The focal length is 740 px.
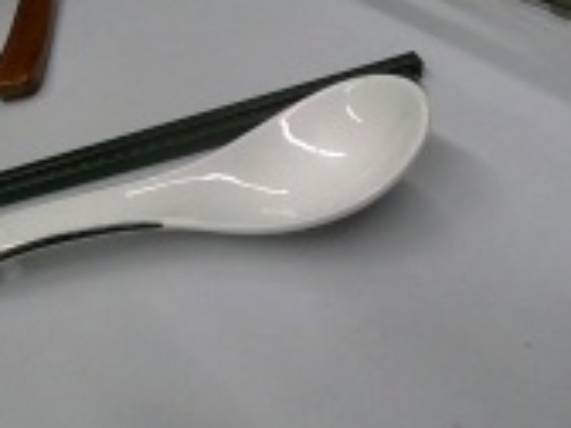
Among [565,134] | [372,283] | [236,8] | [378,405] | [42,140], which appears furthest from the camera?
[236,8]

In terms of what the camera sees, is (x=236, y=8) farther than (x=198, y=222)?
Yes

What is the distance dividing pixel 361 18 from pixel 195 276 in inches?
4.24

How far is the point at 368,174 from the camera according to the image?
6.62 inches

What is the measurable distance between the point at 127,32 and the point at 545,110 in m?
0.140

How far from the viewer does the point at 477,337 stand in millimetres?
153

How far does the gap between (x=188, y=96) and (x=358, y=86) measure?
0.064 meters

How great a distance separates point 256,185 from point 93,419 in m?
0.067

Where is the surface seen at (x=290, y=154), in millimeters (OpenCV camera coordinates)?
(1, -14, 183)

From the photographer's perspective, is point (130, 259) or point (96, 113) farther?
point (96, 113)

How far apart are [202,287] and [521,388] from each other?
0.244 ft

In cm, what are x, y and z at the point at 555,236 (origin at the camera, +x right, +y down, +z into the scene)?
(6.1, 0.5, 16.8)

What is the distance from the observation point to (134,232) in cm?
19.0

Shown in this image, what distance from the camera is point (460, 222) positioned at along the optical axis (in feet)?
0.575

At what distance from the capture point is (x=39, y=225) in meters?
0.177

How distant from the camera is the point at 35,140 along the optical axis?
22.3 cm

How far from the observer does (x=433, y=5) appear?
0.236m

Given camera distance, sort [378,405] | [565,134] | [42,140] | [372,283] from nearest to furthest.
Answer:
[378,405], [372,283], [565,134], [42,140]

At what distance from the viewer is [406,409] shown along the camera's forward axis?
0.475ft

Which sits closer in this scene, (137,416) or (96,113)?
(137,416)

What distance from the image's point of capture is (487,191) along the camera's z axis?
18.0 centimetres

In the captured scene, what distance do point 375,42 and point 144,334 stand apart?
0.116 m

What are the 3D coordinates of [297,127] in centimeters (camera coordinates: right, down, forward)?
(0.3, -2.1, 18.5)
